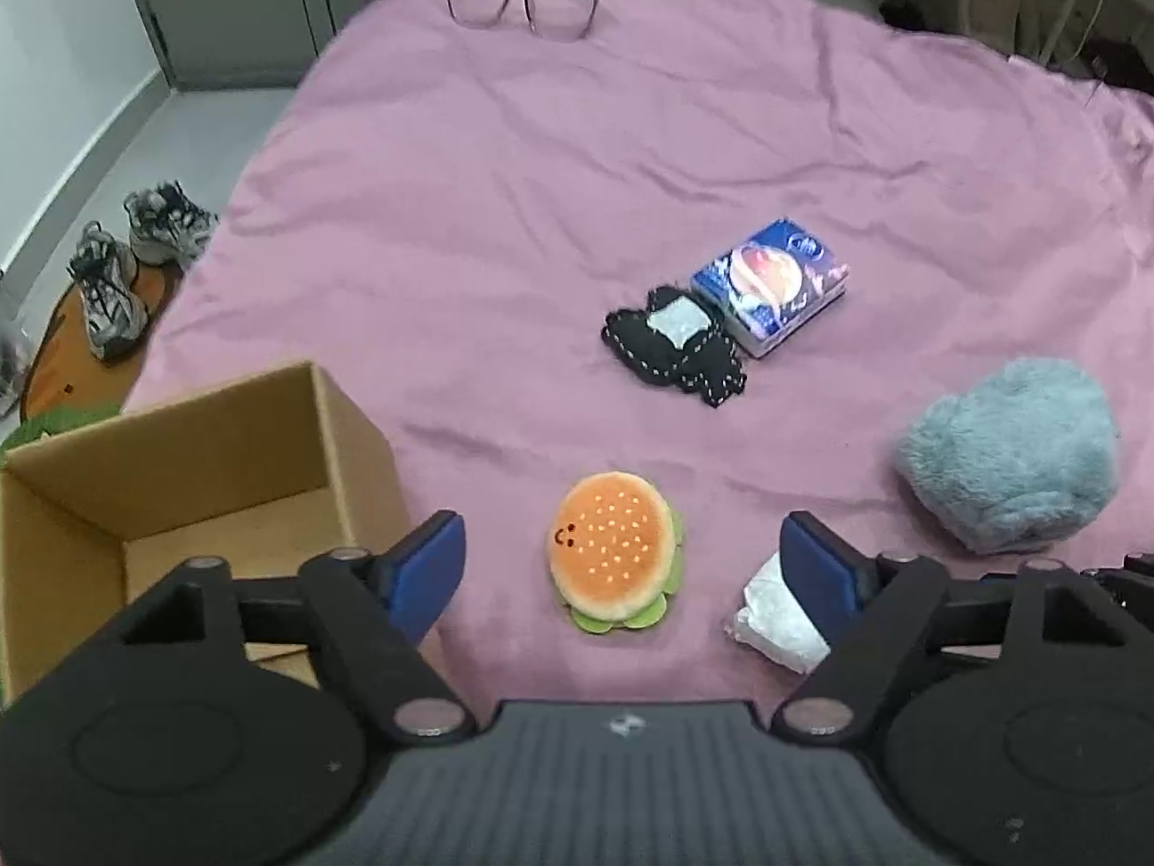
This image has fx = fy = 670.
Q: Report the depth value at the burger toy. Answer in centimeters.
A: Looks like 24.9 centimetres.
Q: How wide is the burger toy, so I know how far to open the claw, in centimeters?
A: 5.1 centimetres
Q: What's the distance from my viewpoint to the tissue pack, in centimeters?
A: 33.3 centimetres or so.
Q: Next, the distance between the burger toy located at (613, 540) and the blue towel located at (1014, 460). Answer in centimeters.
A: Just about 15.8 centimetres.
